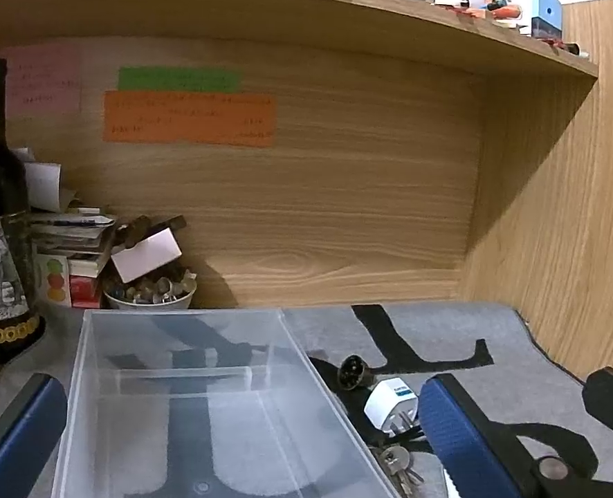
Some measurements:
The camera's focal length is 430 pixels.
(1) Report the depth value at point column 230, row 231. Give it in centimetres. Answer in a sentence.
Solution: In camera coordinates, point column 230, row 231 has a depth of 53.6 centimetres.
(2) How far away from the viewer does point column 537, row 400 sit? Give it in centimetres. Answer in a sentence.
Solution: Relative to the camera, point column 537, row 400 sits at a depth of 38.5 centimetres.
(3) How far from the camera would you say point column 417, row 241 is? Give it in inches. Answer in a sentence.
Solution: From where the picture was taken, point column 417, row 241 is about 24.5 inches away.
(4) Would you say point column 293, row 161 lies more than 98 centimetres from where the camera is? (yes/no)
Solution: no
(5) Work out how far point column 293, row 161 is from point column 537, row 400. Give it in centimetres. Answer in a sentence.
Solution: The distance of point column 293, row 161 from point column 537, row 400 is about 40.6 centimetres.
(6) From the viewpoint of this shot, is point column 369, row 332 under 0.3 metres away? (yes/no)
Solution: no
